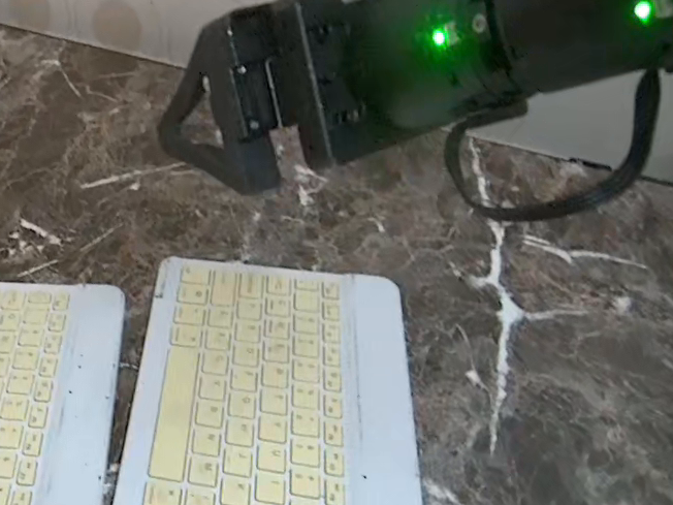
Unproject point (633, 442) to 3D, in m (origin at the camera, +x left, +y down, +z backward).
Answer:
(-0.142, 0.094, -0.431)

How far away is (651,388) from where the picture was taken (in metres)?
0.46

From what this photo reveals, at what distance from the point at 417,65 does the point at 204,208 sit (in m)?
0.26

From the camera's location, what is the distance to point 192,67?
0.30 meters

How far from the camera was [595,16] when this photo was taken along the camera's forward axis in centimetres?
25.0

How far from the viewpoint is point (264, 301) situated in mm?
446

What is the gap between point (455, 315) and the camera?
47.4cm

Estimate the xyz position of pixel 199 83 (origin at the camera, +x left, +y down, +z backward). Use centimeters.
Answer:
(6.0, -6.9, -30.5)

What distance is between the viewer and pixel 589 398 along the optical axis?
1.470ft

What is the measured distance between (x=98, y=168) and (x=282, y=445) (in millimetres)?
260

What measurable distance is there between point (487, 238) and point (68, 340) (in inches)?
11.32

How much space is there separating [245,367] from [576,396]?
0.586 ft

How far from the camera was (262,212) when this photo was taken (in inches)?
20.10

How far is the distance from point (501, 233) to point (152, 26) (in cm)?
39.5

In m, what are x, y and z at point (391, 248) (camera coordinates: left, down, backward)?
(-0.030, -0.002, -0.506)

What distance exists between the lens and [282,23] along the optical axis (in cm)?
28.3

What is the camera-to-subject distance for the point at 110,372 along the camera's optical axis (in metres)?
0.38
